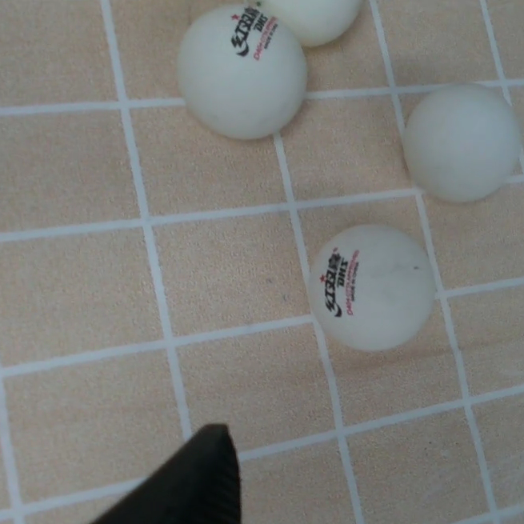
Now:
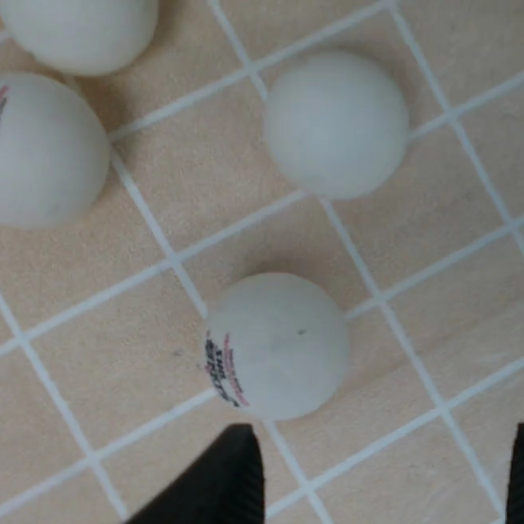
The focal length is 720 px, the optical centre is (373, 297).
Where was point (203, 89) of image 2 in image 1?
[353, 87]
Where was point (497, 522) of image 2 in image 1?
[487, 514]
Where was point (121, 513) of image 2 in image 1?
[178, 399]
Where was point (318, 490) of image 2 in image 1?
[348, 437]
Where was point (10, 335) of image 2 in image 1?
[137, 215]
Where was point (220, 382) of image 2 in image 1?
[335, 289]
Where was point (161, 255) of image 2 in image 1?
[283, 198]
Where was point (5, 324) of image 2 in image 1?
[136, 204]
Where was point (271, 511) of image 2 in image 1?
[307, 442]
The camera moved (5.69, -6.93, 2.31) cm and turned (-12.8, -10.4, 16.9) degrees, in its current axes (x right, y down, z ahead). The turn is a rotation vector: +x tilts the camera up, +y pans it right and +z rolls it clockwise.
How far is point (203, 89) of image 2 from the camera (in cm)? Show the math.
Match in image 1: (353, 87)
Lens distortion: small
Without the rotation = (353, 87) rotated by (12.8, 10.4, -16.9) degrees = (395, -105)
Parallax in y = -105 - 89 = -194 px
Pixels from centre = -105 - 297 = -402 px
Depth = (focal length * move down - pixels from centre * move ahead) / parallax = (720 * (-6.93) - (-402) * 2.31) / (-194) = (-4989.6 - (-928.62)) / (-194) = -4060.98 / (-194) = 20.9 cm
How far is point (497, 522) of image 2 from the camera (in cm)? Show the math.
Match in image 1: (487, 514)
Lens distortion: small
Without the rotation = (487, 514) rotated by (12.8, 10.4, -16.9) degrees = (655, 294)
Parallax in y = 294 - 522 = -228 px
Pixels from centre = 294 - 297 = -3 px
Depth = (focal length * move down - pixels from centre * move ahead) / parallax = (720 * (-6.93) - (-3) * 2.31) / (-228) = (-4989.6 - (-6.93)) / (-228) = -4982.67 / (-228) = 21.9 cm
